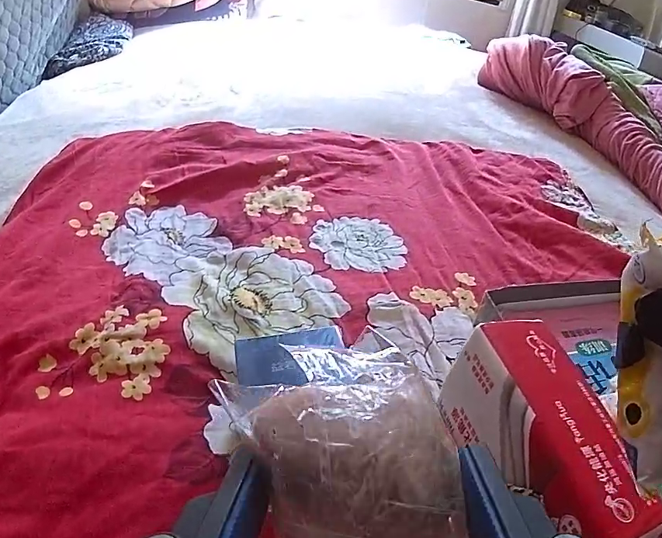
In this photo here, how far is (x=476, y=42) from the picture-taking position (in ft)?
9.454

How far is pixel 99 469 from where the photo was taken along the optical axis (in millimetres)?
278

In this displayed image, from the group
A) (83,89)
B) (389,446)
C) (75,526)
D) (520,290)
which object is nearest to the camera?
(389,446)

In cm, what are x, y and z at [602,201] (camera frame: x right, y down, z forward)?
(48.3, -13.5, 75.6)

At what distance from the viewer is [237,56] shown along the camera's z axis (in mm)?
1182

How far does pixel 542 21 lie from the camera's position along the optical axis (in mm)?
2665

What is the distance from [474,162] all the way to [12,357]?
680mm

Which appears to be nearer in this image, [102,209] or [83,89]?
[102,209]

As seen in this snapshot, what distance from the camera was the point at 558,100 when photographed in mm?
1035

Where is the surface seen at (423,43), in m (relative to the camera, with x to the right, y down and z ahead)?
(0.332, -0.868, 1.654)

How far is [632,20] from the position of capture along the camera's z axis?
104.64 inches

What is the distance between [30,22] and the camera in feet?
3.253

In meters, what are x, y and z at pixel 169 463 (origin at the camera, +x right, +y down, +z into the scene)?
(-0.114, 0.130, 0.296)

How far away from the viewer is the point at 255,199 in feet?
1.910

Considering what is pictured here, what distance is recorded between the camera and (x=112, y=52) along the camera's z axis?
1194mm

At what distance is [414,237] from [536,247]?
16.5 centimetres

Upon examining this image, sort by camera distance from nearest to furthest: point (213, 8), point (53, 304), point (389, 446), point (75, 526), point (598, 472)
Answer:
1. point (389, 446)
2. point (598, 472)
3. point (75, 526)
4. point (53, 304)
5. point (213, 8)

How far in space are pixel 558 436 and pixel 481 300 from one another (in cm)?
24.5

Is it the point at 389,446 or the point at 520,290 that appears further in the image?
the point at 520,290

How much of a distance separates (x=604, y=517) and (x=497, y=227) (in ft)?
1.464

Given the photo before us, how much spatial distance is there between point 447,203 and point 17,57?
1.110m

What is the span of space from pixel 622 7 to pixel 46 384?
3.910 meters

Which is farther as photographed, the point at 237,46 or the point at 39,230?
the point at 237,46
